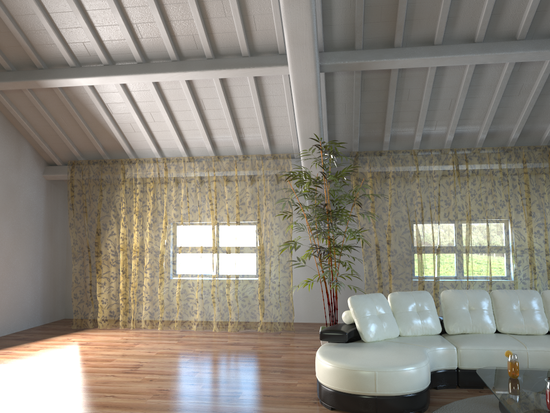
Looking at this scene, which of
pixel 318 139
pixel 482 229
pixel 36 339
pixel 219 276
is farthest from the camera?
pixel 219 276

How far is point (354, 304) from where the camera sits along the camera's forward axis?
173 inches

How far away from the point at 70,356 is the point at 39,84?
3.26m

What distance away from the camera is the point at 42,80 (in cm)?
575

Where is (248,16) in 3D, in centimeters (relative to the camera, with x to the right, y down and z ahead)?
(-28, -203, 510)

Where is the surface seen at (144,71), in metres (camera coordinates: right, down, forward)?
(-1.53, -1.57, 5.58)

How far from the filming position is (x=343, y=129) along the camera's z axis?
21.7 ft

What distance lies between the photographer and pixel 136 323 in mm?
15599

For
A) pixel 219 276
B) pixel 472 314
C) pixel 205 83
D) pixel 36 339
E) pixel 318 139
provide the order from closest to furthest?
pixel 472 314, pixel 318 139, pixel 205 83, pixel 36 339, pixel 219 276

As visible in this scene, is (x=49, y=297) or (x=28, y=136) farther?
(x=49, y=297)

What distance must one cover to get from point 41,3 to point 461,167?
388 inches

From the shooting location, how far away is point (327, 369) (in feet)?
12.0

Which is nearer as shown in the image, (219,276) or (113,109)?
(113,109)

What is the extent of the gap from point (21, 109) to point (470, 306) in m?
6.24

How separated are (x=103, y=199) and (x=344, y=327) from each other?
46.8 feet

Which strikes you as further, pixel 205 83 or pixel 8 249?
pixel 8 249

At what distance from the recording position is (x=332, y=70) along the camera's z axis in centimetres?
534

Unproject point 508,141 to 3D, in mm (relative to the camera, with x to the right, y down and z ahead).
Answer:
(3242, -897, 6602)

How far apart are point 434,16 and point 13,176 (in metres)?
6.01

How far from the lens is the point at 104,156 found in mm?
7390

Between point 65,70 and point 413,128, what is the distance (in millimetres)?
4536

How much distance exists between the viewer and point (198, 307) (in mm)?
14437

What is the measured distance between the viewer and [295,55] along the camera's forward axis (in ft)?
15.7
